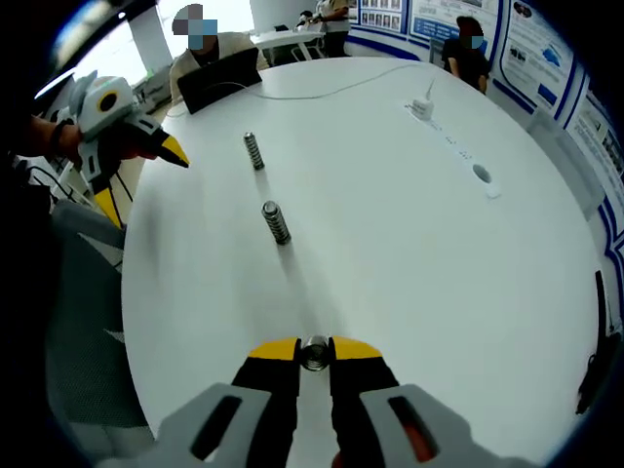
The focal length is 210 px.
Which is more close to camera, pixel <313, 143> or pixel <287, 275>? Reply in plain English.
That would be pixel <287, 275>.
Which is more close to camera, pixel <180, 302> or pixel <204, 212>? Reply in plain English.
That would be pixel <180, 302>.
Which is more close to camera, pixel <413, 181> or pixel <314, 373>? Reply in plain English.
That would be pixel <314, 373>.
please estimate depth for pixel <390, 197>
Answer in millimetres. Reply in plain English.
It's about 230 millimetres away.
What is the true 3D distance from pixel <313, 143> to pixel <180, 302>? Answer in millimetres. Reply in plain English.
approx 276 millimetres
